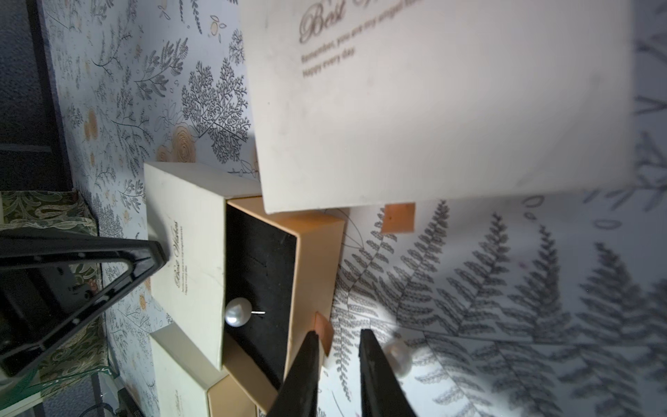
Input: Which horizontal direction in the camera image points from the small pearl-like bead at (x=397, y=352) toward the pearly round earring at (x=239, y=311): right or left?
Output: left
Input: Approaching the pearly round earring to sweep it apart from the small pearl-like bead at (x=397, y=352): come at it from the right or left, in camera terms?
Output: right
